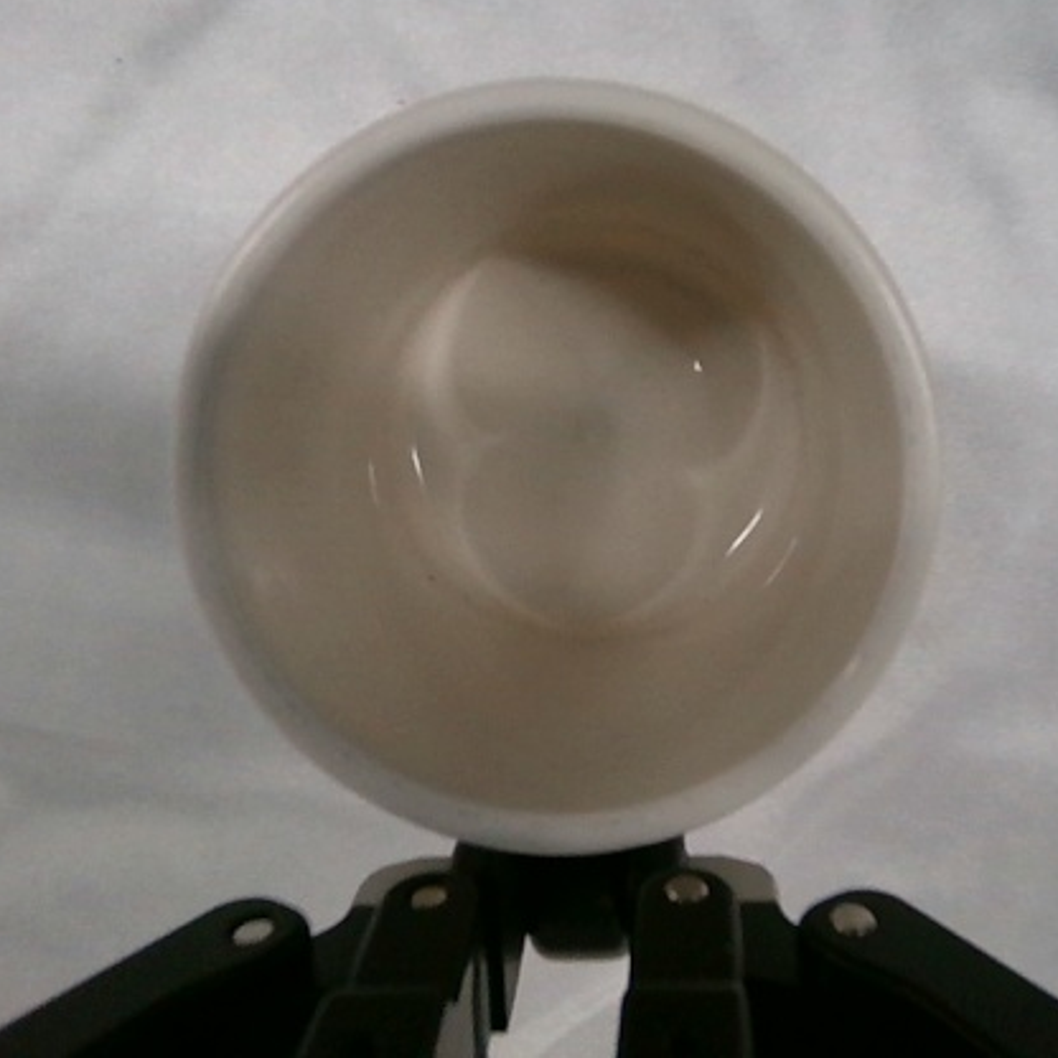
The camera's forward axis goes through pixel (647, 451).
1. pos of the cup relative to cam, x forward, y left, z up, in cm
(19.9, 1.8, 0.6)
